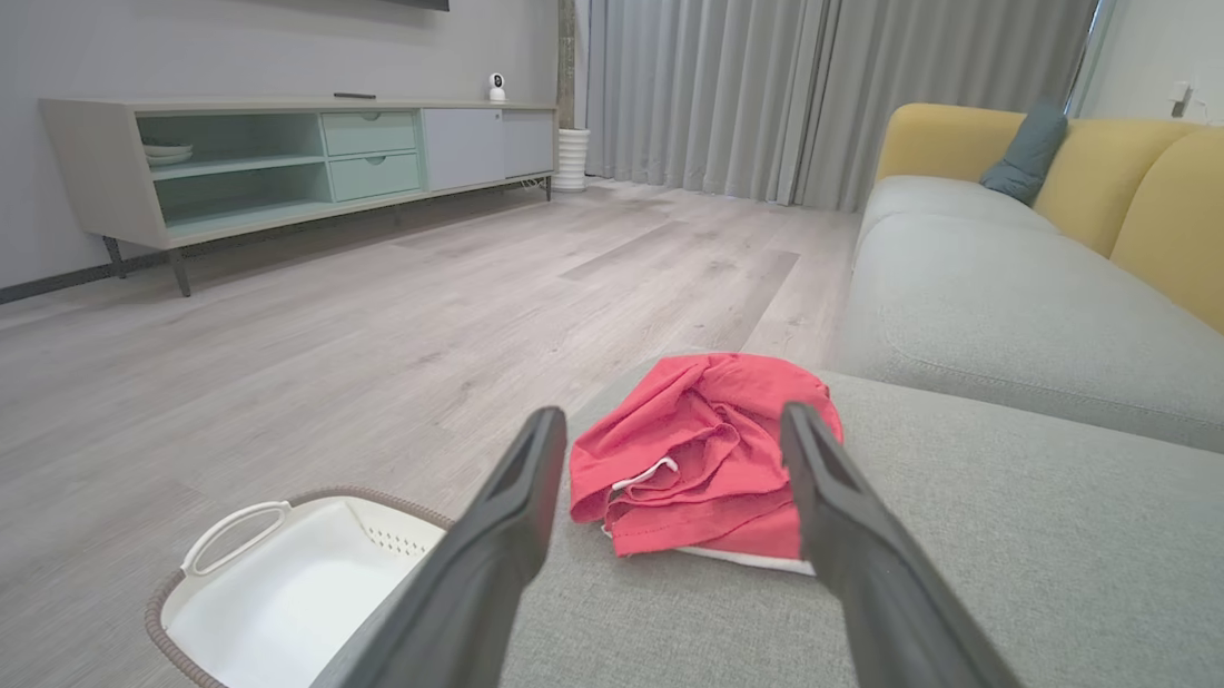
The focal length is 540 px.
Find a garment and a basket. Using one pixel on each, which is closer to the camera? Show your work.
Garment: at (675, 463), depth: about 32.0 cm
Basket: at (255, 613), depth: about 55.8 cm
Comparison: 32.0 < 55.8
Closer: garment
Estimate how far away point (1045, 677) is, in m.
0.241
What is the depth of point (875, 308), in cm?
85.8
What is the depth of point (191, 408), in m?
1.042
